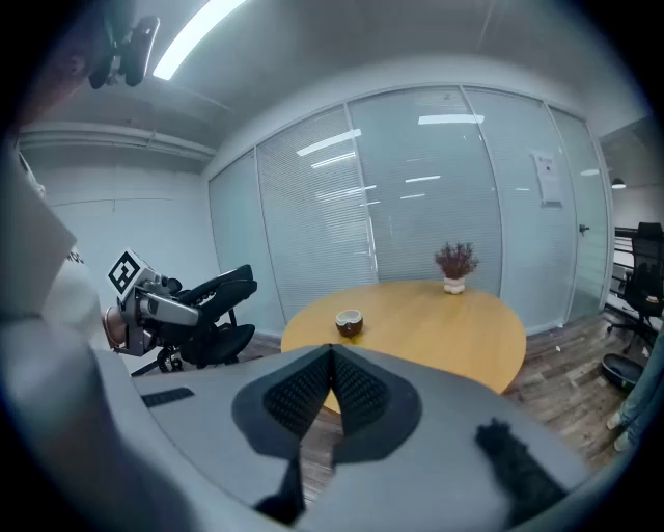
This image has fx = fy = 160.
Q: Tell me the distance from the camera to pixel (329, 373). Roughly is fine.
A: About 0.10 m.
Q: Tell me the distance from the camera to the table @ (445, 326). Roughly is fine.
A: About 0.44 m.
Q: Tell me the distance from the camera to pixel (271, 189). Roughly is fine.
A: About 1.40 m.
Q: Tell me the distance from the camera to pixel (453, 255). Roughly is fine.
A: About 0.60 m.
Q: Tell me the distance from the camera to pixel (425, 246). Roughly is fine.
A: About 1.04 m.
